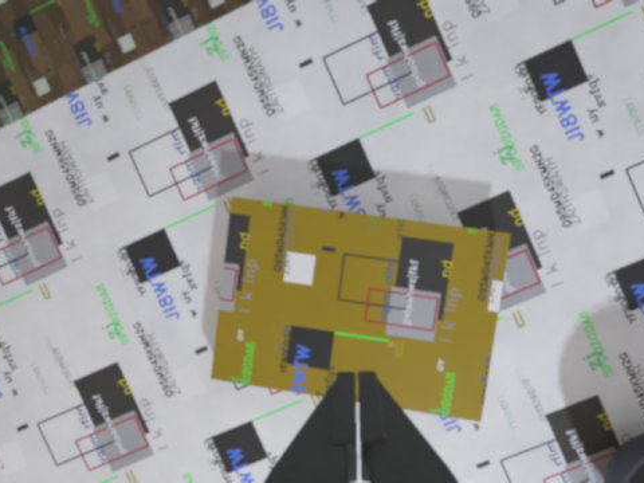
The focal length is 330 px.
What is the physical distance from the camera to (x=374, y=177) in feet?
0.753

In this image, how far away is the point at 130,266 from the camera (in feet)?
0.845

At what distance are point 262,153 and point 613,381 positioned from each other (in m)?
0.297

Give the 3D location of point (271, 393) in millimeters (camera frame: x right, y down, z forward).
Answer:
(-36, 113, 246)

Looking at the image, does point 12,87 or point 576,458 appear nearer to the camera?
point 576,458

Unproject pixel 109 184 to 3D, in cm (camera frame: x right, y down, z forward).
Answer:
(-15.6, -4.2, 25.7)

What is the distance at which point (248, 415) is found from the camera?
9.82 inches

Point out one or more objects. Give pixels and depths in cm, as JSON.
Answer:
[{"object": "book", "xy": [358, 305], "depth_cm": 21.9}]

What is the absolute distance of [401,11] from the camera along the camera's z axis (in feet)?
0.729

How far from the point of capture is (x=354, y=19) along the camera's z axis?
22.7 cm

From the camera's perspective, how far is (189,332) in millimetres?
253

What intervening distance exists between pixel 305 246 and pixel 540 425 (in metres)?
0.210

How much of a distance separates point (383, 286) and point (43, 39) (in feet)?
4.995

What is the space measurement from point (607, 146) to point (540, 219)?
0.066 meters

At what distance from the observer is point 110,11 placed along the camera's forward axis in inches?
44.64

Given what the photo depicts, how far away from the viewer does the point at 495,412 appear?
0.224 meters

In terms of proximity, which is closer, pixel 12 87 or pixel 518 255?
pixel 518 255
